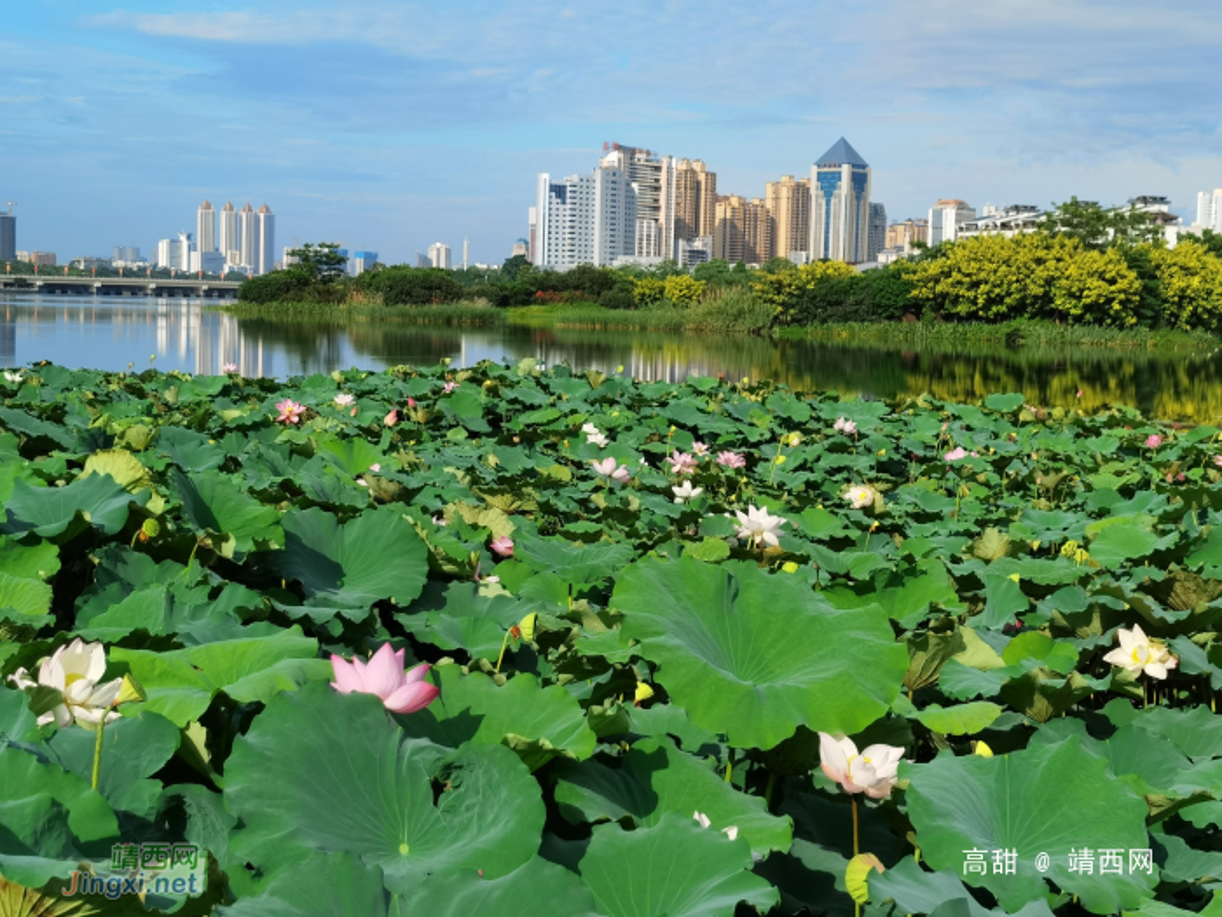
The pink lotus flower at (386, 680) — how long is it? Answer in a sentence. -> Judging from the image, the pink lotus flower at (386, 680) is about 0.18 m long.
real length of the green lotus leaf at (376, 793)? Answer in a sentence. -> In real life, the green lotus leaf at (376, 793) is about 0.52 m long.
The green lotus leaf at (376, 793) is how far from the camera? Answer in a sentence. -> The estimated depth of the green lotus leaf at (376, 793) from the camera is 2.48 m.
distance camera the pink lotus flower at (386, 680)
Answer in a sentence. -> Measured from the camera, the pink lotus flower at (386, 680) is 2.49 m away.
